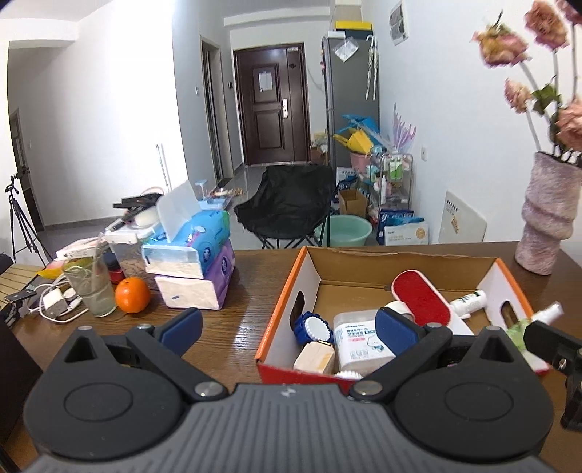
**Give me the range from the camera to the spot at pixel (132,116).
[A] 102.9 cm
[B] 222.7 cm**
[B]

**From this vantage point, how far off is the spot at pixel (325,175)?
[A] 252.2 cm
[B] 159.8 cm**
[B]

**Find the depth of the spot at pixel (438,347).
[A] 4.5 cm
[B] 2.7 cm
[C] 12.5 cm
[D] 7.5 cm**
[D]

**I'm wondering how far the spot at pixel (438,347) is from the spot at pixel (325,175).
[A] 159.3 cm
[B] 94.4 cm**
[A]

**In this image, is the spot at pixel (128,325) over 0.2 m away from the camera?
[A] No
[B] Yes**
[B]

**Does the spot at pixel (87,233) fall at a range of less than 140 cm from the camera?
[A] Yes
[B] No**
[B]

